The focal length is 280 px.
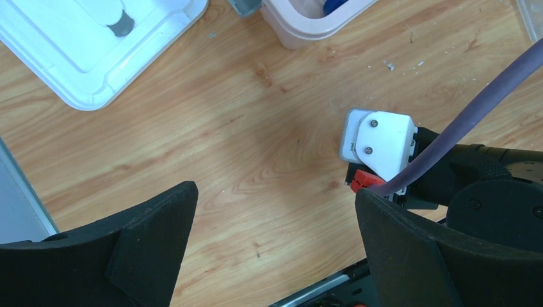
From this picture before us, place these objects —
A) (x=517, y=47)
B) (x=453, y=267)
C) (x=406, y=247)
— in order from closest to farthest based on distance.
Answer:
(x=453, y=267), (x=406, y=247), (x=517, y=47)

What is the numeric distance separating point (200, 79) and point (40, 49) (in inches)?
7.38

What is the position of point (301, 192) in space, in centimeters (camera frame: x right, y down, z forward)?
(3.3, 4.9, 36.9)

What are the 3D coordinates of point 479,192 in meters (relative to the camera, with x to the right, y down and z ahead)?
(0.111, 0.020, 0.149)

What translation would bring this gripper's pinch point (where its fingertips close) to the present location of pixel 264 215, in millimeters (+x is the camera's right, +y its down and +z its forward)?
(-16, 60, 219)

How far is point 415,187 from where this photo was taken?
0.241 meters

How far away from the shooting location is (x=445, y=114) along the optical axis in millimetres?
372

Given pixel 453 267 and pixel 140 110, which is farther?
pixel 140 110

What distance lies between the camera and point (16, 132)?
336mm

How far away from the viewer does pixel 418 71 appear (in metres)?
0.364

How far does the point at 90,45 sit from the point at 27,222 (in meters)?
0.236

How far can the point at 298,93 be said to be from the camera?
35.6 cm

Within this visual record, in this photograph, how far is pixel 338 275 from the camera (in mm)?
385

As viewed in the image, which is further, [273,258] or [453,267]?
[273,258]

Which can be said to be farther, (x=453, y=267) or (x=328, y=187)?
(x=328, y=187)

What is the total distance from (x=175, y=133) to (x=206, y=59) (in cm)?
10.2

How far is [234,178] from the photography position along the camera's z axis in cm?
36.1

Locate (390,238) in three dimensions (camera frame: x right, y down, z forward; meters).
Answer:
(0.043, 0.031, 0.104)

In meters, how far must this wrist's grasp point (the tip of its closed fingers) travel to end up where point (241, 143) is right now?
0.216

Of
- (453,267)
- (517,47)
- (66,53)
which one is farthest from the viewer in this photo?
(517,47)

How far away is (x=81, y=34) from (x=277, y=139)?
0.878 feet

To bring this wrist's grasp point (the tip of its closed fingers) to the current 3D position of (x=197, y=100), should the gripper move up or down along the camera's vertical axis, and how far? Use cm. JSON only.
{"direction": "up", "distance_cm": 9.0}

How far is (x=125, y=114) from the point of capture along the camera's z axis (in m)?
0.344

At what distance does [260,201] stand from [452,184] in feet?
0.728

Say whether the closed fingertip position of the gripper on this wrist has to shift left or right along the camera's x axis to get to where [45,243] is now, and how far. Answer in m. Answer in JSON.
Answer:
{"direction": "left", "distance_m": 0.055}

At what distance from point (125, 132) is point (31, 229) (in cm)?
17.2

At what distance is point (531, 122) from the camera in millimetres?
382
